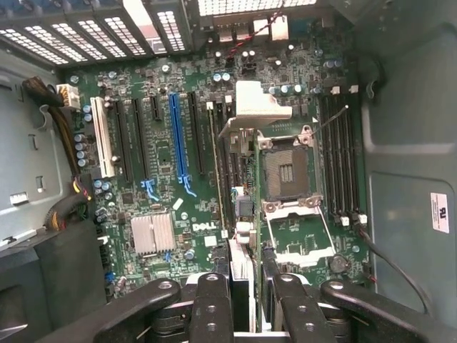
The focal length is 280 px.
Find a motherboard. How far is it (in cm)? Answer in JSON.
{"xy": [163, 163], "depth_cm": 31.6}
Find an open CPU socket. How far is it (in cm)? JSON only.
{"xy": [285, 171], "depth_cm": 31.9}
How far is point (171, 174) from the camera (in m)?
0.317
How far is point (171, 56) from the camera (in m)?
0.307
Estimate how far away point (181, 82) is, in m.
0.309
